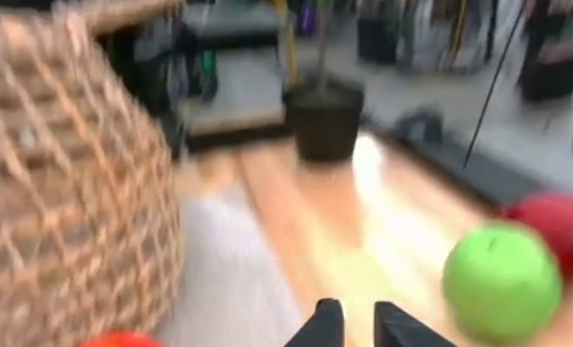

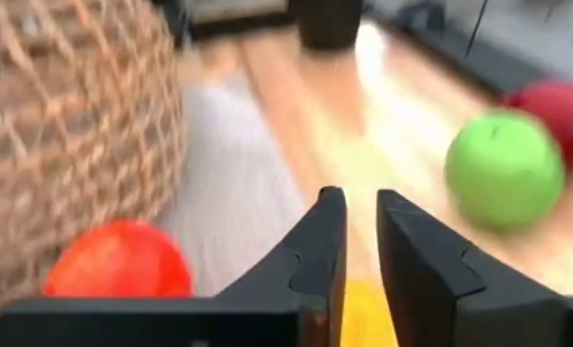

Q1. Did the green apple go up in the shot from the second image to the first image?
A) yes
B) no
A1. B

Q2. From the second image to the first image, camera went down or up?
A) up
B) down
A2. A

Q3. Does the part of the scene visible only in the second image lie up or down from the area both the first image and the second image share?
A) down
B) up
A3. A

